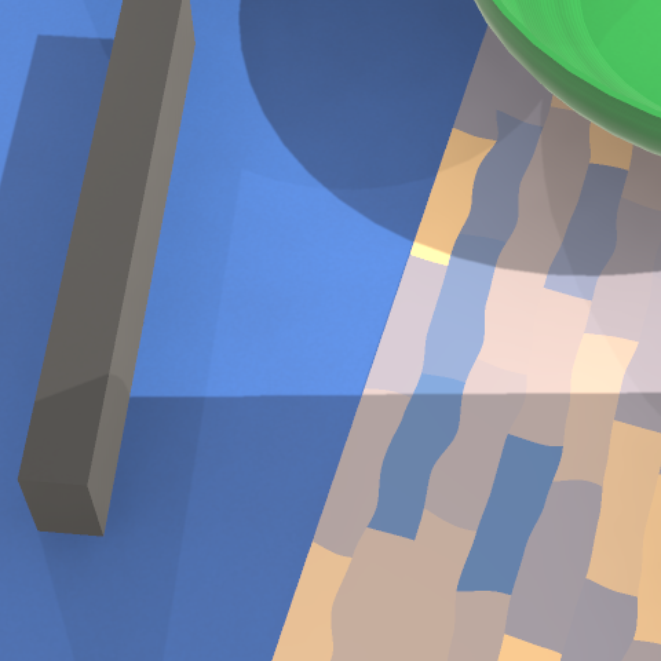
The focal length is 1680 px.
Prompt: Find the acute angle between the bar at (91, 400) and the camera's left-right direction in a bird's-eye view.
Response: 84 degrees

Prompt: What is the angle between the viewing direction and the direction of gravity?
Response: 31 degrees

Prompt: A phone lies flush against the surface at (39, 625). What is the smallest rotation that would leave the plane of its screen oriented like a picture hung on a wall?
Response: 90 degrees

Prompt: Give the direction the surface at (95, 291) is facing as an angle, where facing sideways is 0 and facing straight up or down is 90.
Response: 90 degrees

